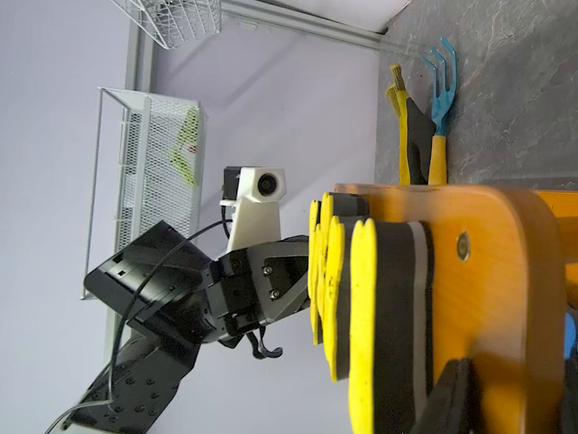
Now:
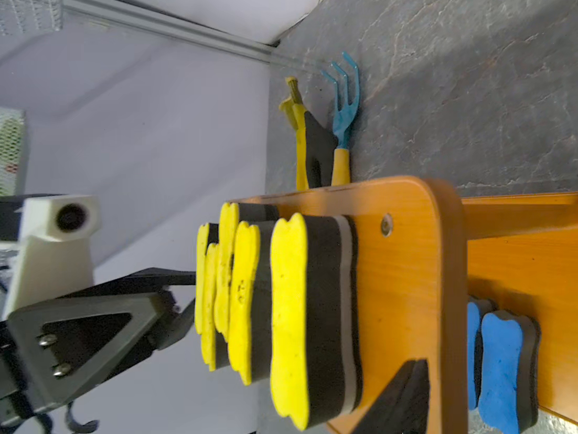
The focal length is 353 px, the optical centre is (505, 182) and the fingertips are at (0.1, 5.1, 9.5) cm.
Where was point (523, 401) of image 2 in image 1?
out of view
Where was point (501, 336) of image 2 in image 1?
out of view
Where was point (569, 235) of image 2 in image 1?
out of view
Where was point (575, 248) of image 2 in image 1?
out of view
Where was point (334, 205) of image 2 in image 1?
[414, 210]
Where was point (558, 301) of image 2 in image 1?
out of view
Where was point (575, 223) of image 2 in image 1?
out of view
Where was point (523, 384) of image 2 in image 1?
out of view
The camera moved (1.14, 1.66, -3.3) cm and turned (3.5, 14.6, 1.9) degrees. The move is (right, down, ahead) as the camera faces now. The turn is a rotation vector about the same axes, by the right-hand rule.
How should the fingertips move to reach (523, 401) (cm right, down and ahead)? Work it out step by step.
Same point in image 1: out of view, so can't triangulate
Depth by eye ≈ 23.0 cm
Right of the camera ≈ 1.2 cm
Down from the camera ≈ 13.3 cm
Offset = (right, down, depth) - fingertips = (1.2, 13.3, 23.0) - (0.1, 5.1, 9.5) = (1.1, 8.2, 13.5) cm
Is that point where the fingertips would close? no
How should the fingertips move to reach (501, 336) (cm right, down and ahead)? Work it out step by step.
Same point in image 1: out of view, so can't triangulate
Depth by eye ≈ 23.7 cm
Right of the camera ≈ -0.3 cm
Down from the camera ≈ 9.6 cm
Offset = (right, down, depth) - fingertips = (-0.3, 9.6, 23.7) - (0.1, 5.1, 9.5) = (-0.4, 4.5, 14.2) cm
Is that point where the fingertips would close? no
